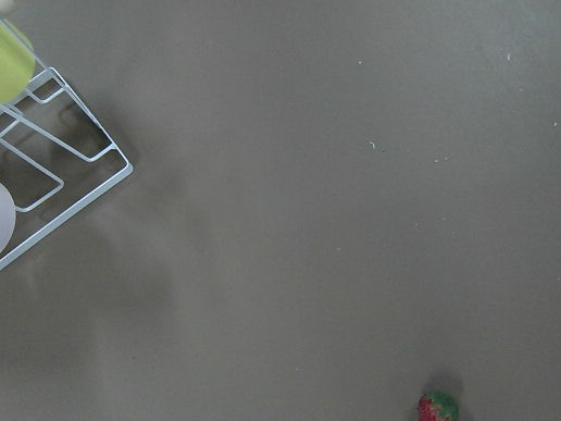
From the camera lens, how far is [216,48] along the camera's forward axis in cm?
50.4

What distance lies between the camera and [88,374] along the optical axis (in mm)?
428

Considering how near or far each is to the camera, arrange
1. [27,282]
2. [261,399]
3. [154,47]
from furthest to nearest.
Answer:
[154,47] > [27,282] > [261,399]

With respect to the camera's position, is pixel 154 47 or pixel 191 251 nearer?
pixel 191 251

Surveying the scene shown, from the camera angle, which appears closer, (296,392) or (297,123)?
(296,392)

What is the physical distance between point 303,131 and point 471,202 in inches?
6.61

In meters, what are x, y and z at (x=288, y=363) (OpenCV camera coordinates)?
(0.007, 0.130, 0.427)

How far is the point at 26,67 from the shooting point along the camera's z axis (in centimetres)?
40.4

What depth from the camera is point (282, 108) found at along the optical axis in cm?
48.6

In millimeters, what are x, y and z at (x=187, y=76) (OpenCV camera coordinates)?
(-91, -131, 497)

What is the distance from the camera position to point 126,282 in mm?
448

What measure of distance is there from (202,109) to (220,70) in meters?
0.044

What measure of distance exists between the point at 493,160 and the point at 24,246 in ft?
1.422

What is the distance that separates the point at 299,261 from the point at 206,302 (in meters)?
0.089

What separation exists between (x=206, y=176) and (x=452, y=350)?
26.7cm

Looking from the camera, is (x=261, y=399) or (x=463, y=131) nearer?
(x=261, y=399)

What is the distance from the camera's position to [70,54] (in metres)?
0.505

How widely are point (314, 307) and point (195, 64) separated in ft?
0.858

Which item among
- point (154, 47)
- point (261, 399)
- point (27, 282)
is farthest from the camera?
point (154, 47)

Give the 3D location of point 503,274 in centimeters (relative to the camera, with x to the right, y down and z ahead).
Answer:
(19.7, 5.7, 44.2)

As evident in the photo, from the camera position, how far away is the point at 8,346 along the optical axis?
436 millimetres

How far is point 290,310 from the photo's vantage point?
438mm

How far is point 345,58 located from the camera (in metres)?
0.499
